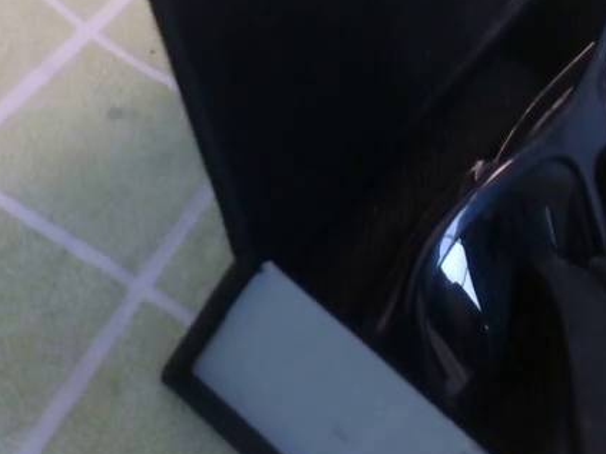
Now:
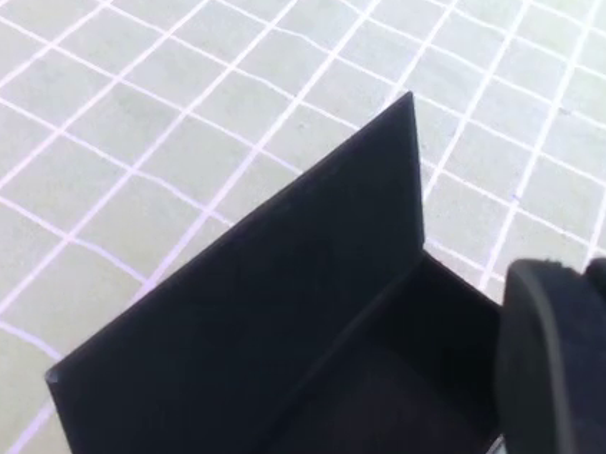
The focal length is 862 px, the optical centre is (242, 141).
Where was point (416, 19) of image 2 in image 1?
out of view
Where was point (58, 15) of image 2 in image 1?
out of view
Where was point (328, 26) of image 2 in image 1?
out of view
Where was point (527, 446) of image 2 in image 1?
on the gripper
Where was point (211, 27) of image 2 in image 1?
out of view
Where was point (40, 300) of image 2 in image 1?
out of view
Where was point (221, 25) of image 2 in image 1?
out of view
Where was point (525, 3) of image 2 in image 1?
out of view
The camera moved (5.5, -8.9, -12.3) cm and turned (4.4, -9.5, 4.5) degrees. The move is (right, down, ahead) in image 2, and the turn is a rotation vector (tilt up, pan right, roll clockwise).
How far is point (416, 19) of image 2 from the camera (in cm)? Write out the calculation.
Same point in image 1: out of view, so can't triangulate
Depth by eye ≈ 50.0 cm
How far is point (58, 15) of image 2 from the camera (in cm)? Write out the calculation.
Same point in image 1: out of view, so can't triangulate
Depth by eye ≈ 43.0 cm
